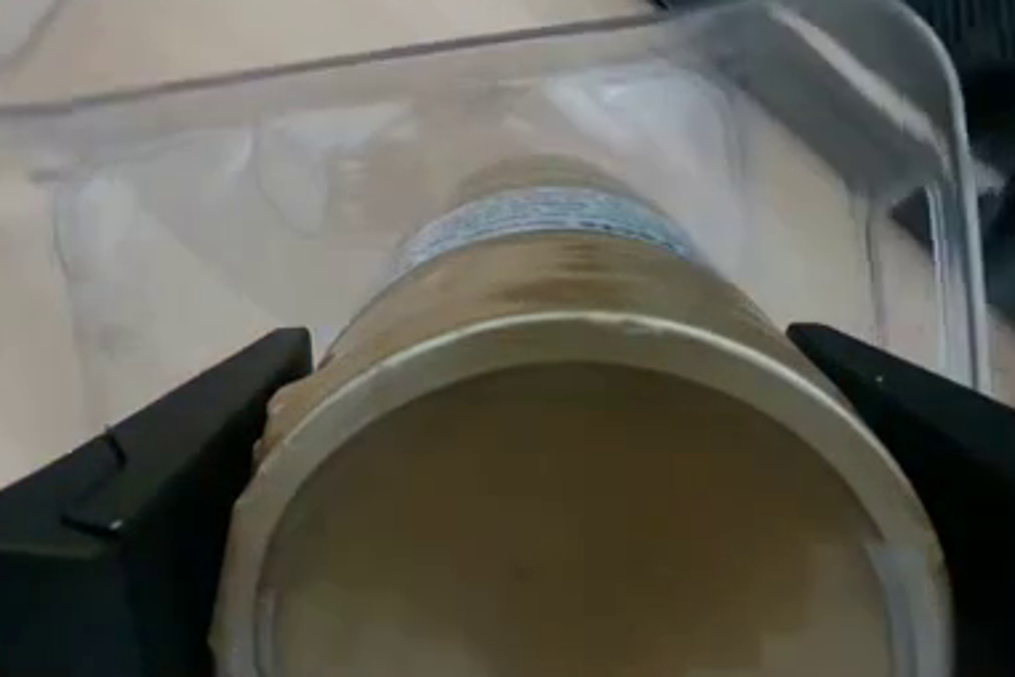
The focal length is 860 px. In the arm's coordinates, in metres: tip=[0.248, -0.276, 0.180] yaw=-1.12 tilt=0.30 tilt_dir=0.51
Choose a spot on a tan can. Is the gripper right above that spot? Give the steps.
Tan can: pixel (576, 497)
Where the gripper would land: (541, 360)
Gap right in the image ≈ 0.000 m
Gap up in the image ≈ -0.003 m
Image right, in the arm's axes = (cos(yaw), sin(yaw)) = (cos(-1.12), sin(-1.12)) = (0.436, -0.900)
Image up, in the arm's axes = (-sin(yaw), cos(yaw)) = (0.900, 0.436)
Move = gap right · image right + gap up · image up = 0.000 · (0.436, -0.900) + (-0.003) · (0.900, 0.436) = (-0.003, -0.001) m
New position = tip + move = (0.248, -0.276) + (-0.003, -0.001) = (0.245, -0.277) m
Distance to move = √((-0.003)² + (-0.001)²) = 0.003 m
Lined up (within 0.02 m)? 0.003 < 0.02, so yes
